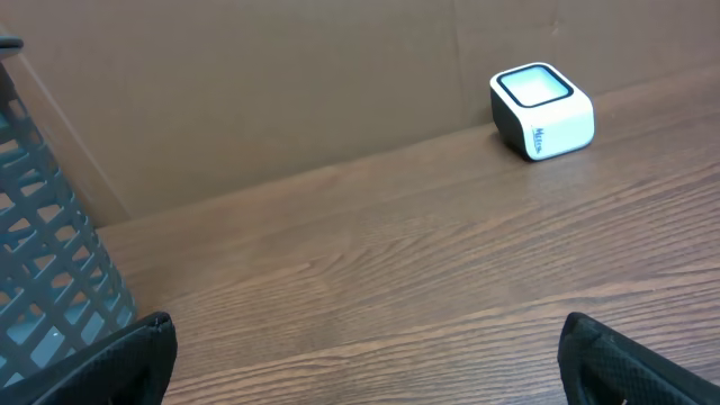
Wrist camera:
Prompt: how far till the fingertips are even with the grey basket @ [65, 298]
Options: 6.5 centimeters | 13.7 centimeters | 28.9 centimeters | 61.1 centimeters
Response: 13.7 centimeters

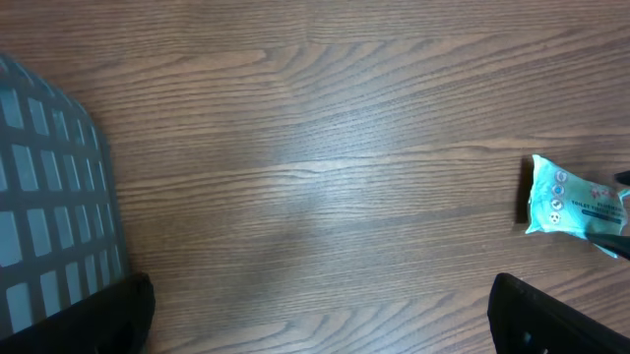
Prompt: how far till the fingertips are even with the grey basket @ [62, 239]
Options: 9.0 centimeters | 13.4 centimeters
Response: 9.0 centimeters

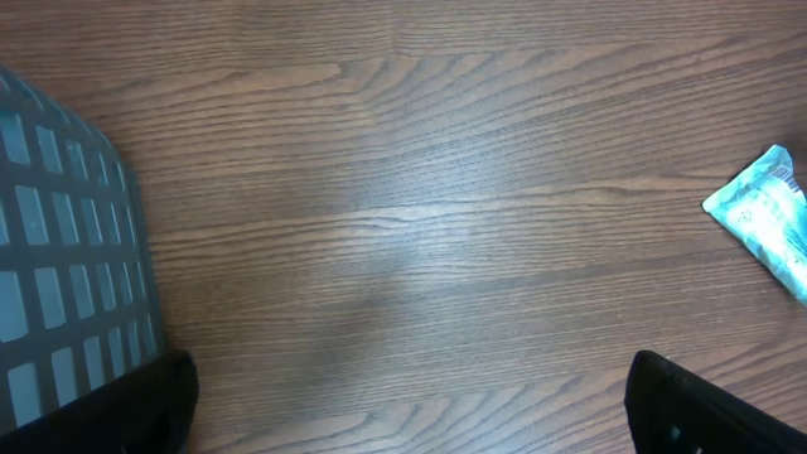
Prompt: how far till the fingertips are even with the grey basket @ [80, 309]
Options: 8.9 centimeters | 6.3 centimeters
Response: 8.9 centimeters

